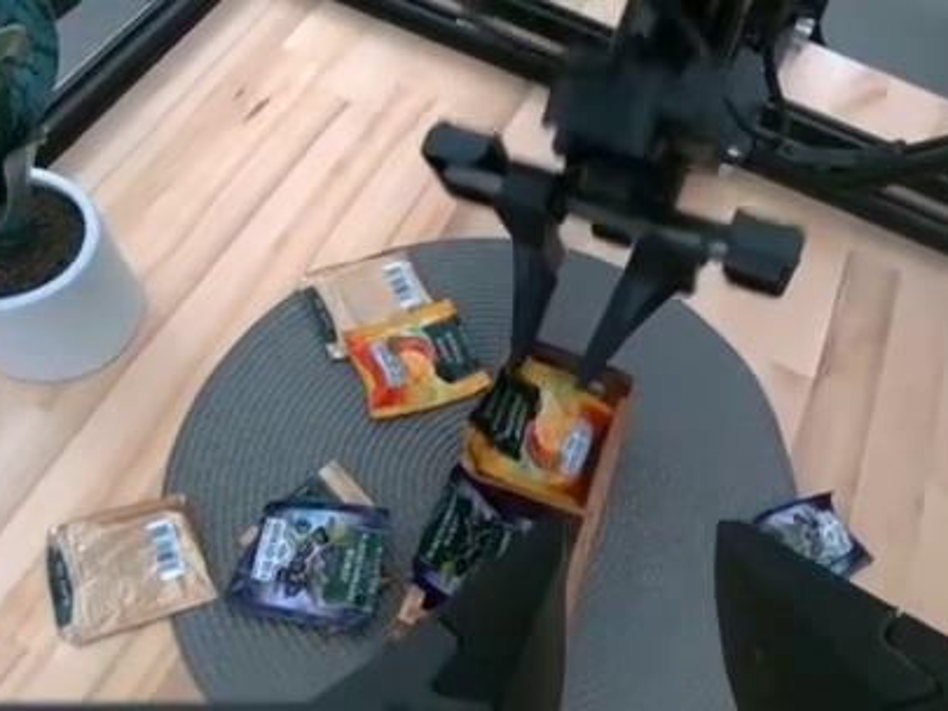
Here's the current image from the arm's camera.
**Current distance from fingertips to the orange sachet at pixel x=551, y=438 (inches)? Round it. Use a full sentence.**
Measured from the fingertips, the orange sachet at pixel x=551, y=438 is 12 inches away.

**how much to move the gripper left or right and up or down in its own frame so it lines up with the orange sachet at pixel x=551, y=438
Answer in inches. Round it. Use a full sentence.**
In the gripper frame, pointing the fingers straight at the orange sachet at pixel x=551, y=438 calls for a shift of 1 inch to the left and 4 inches down.

